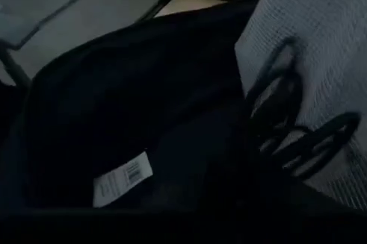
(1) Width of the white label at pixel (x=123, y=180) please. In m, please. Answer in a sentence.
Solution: The physical width of the white label at pixel (x=123, y=180) comes out to 0.023 meters.
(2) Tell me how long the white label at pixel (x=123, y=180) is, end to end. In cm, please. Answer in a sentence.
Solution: The overall length of the white label at pixel (x=123, y=180) works out to 5.5 centimeters.
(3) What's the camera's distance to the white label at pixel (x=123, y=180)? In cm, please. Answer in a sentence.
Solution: The white label at pixel (x=123, y=180) appears at a camera distance of 20.8 centimeters.
